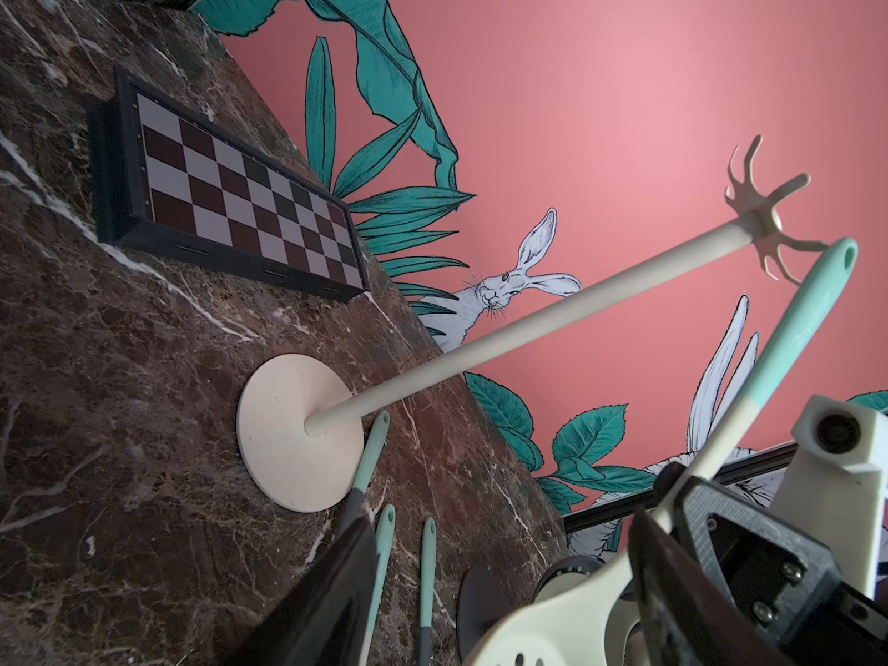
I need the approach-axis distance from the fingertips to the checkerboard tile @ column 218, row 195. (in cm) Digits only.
27
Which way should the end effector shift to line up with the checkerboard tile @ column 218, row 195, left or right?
left
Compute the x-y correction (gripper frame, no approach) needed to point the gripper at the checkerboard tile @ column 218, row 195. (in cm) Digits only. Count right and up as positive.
-24, 4
